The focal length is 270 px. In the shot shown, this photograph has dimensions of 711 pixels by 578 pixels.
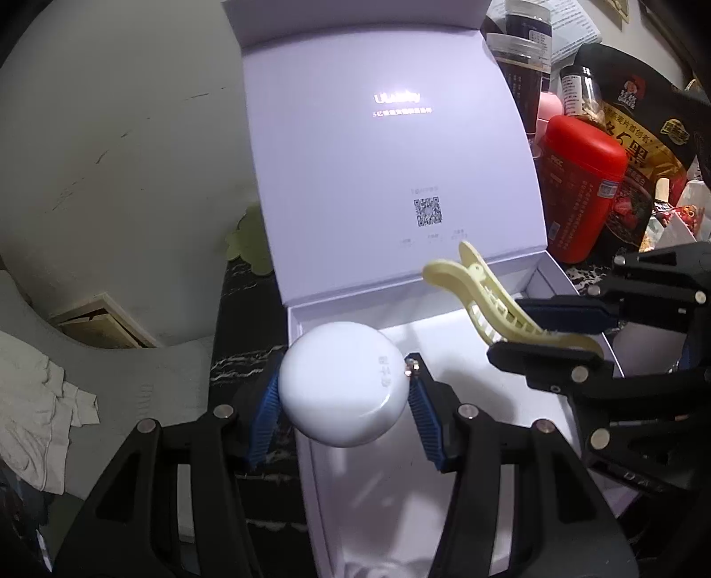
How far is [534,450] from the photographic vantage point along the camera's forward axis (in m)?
0.052

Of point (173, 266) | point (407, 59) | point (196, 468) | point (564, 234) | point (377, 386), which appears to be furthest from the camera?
point (173, 266)

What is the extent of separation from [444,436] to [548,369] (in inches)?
2.14

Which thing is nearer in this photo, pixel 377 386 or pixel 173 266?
pixel 377 386

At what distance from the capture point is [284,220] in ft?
0.580

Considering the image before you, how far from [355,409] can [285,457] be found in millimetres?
133

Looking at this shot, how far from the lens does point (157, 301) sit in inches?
20.66

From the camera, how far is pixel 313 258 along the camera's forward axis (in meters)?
0.182

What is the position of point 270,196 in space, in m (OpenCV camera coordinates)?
(-0.052, -0.060, 0.174)

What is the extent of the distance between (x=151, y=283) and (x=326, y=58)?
54.8 centimetres

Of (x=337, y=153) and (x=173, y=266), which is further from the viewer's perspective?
(x=173, y=266)

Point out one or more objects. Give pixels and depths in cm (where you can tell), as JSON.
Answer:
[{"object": "open white box", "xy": [546, 275], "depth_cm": 19.3}, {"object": "round white case", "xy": [344, 389], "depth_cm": 8.6}, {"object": "clip", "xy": [493, 302], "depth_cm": 11.6}, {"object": "red canister", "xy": [577, 186]}]

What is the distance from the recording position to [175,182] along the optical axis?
0.341 metres

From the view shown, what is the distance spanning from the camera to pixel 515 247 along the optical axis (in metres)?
0.187

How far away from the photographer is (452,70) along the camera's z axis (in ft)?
0.522

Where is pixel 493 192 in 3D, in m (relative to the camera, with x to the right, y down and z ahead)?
(0.111, -0.070, 0.178)

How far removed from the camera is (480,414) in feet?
0.235

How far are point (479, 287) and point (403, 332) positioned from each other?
112 mm
